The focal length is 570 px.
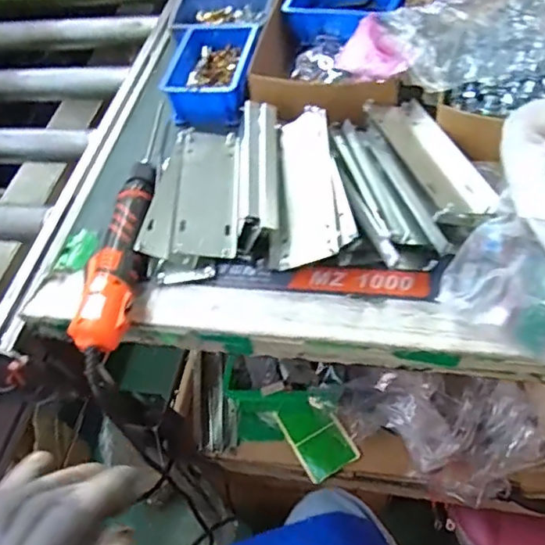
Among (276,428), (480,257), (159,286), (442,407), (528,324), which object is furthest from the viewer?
(276,428)

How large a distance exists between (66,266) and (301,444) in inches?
17.70

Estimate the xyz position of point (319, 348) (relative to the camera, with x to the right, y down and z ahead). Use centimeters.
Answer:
(4.3, 7.0, 52.7)

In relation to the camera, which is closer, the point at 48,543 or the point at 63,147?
the point at 48,543

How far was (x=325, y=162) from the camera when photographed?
1.897ft

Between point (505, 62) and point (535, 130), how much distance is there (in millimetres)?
161

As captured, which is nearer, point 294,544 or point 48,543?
point 48,543

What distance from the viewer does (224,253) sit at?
57.4 centimetres

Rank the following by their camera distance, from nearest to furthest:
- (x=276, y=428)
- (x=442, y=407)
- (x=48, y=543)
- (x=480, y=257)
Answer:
(x=48, y=543), (x=480, y=257), (x=442, y=407), (x=276, y=428)

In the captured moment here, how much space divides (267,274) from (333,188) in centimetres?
10.7

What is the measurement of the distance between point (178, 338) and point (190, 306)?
3.3 centimetres

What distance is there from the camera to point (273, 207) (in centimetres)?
55.6

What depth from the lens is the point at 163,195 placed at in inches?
24.02

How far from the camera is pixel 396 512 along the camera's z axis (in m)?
1.193

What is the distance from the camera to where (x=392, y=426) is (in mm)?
756

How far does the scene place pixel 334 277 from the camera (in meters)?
0.557

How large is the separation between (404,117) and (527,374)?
11.91 inches

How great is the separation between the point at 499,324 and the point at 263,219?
23.1 cm

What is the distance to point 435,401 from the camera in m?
0.779

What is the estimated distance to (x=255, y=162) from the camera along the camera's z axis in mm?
595

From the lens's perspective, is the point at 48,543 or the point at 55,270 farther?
the point at 55,270

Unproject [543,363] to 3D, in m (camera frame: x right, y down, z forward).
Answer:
(0.228, 0.076, 0.475)

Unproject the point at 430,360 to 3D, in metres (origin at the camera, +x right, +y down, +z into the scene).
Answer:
(0.139, 0.077, 0.501)
